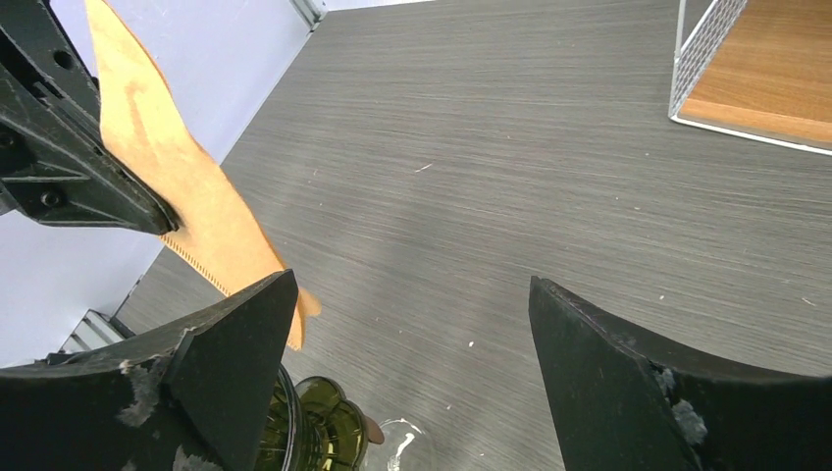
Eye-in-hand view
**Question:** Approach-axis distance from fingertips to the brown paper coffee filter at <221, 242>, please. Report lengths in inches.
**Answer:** 1.3 inches

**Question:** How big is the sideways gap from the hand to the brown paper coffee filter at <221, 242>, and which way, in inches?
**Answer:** Left: 3.3 inches

